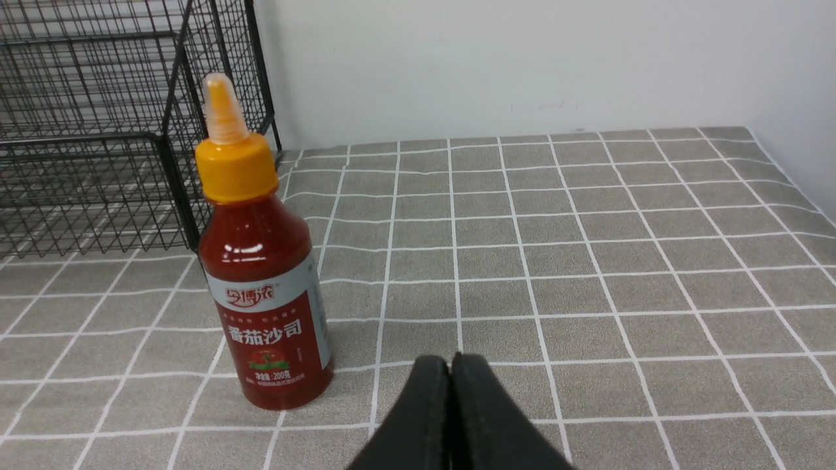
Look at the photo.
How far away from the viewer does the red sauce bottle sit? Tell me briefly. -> The red sauce bottle appears at a camera distance of 10.8 inches.
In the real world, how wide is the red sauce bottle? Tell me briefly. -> A grasp on the red sauce bottle requires a jaw opening of about 2.0 inches.
